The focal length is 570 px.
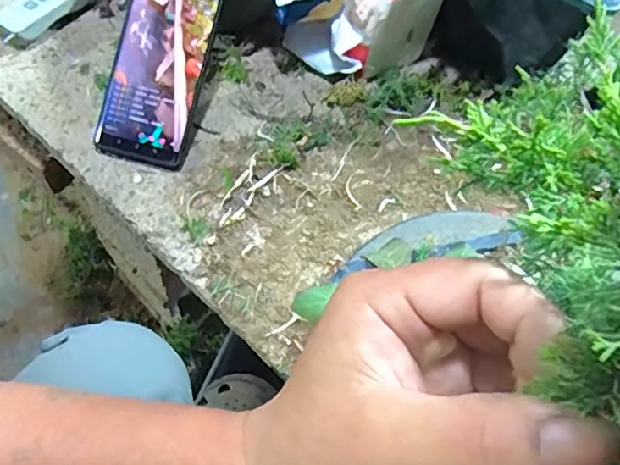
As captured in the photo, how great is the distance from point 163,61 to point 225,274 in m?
0.188

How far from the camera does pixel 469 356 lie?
21.4 centimetres

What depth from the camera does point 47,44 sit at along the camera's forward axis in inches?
20.52

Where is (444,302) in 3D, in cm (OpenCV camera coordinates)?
(4.4, 2.4, 19.1)

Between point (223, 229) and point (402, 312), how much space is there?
274 millimetres

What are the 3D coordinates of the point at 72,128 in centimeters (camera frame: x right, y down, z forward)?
(-20.8, -9.0, 48.4)

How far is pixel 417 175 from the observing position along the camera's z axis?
492mm

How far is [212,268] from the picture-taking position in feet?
1.411

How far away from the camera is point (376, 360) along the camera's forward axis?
0.614ft

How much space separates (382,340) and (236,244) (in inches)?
10.50

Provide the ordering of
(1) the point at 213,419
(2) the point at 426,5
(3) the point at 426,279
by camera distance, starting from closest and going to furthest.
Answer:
(3) the point at 426,279
(1) the point at 213,419
(2) the point at 426,5

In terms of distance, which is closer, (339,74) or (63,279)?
(339,74)

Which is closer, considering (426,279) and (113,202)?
(426,279)

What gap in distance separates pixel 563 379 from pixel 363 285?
0.224 ft

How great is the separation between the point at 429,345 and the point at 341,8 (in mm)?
379

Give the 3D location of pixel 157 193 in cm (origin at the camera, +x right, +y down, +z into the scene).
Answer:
(-12.7, -3.2, 46.3)

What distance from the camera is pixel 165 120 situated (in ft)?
1.529

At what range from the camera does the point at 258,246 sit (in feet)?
1.463

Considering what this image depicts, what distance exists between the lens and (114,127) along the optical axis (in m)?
0.471

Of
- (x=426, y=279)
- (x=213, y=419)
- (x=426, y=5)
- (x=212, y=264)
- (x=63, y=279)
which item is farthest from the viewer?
(x=63, y=279)

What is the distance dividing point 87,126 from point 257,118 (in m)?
0.148

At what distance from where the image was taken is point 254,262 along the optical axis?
0.436 m

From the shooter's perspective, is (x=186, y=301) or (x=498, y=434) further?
(x=186, y=301)
